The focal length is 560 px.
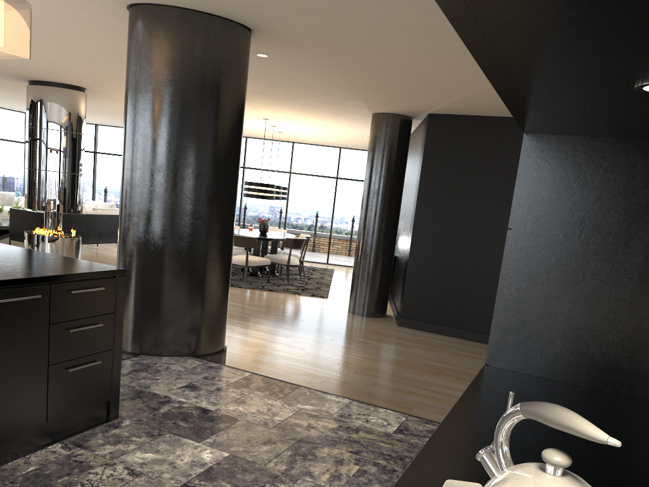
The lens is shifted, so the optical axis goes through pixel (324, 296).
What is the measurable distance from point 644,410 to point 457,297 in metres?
5.41

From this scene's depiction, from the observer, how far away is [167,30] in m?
3.89

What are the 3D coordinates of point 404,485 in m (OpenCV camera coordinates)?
(0.15, 0.36, 1.08)

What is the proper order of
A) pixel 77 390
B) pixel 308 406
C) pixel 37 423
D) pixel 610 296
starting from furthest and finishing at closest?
1. pixel 308 406
2. pixel 77 390
3. pixel 37 423
4. pixel 610 296

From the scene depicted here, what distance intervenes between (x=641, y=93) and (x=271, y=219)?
1237cm

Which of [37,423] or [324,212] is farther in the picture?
[324,212]

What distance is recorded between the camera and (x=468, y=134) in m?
6.79

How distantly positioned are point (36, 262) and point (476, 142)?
17.7 ft

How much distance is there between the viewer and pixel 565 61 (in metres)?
1.01

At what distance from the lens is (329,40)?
4.28 meters

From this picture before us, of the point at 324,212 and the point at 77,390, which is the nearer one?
the point at 77,390

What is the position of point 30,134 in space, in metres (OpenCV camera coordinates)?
(-4.31, -2.38, 8.20)

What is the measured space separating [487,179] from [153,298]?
4369 millimetres

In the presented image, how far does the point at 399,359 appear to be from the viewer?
5810 millimetres

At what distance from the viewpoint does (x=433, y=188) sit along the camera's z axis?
23.1ft

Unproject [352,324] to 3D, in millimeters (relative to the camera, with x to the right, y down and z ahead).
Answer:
(356, 351, 7217)

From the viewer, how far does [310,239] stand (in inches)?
525

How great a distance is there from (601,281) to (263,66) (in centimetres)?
445

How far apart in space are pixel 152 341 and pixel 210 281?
634 mm

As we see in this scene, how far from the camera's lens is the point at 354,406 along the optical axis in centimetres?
372

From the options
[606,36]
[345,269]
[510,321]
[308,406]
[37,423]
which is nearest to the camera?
[606,36]

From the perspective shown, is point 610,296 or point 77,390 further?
point 77,390

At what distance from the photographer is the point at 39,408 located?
264 cm
